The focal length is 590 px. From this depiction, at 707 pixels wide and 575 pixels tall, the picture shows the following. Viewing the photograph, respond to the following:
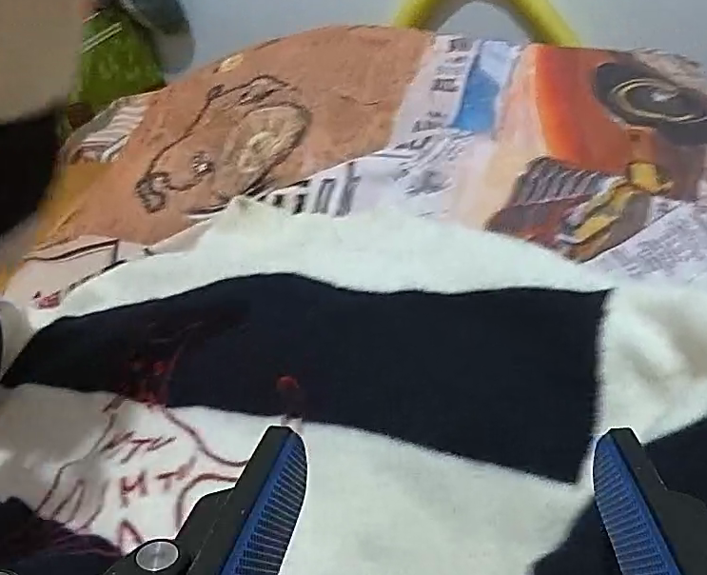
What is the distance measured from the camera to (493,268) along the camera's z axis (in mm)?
296

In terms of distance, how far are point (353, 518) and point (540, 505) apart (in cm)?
7.8

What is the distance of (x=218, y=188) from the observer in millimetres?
645

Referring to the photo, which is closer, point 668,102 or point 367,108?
point 668,102

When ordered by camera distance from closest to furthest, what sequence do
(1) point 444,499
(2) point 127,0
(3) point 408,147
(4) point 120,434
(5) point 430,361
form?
(1) point 444,499 → (5) point 430,361 → (4) point 120,434 → (3) point 408,147 → (2) point 127,0

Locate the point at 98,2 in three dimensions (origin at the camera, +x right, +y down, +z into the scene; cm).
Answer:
(-76.5, -80.9, 144.7)

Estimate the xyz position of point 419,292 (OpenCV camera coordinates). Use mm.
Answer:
(35, 3, 312)

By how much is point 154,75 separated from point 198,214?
1.346 m

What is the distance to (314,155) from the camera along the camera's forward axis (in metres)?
0.585

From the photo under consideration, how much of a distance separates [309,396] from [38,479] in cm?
18.3

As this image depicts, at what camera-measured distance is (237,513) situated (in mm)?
91

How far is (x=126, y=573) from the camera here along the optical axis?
0.075 m

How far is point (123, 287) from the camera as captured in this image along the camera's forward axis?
0.455 metres

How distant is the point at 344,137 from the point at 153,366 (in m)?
0.345

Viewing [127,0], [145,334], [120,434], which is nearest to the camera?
[120,434]

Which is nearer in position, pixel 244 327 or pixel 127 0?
pixel 244 327

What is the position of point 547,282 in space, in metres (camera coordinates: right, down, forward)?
(0.091, -0.003, 0.266)

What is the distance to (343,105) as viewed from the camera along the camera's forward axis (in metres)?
0.651

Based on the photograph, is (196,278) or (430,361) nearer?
(430,361)

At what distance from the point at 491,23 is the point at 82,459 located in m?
1.374

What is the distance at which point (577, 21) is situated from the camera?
4.107 feet

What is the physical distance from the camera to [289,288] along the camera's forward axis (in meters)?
0.341
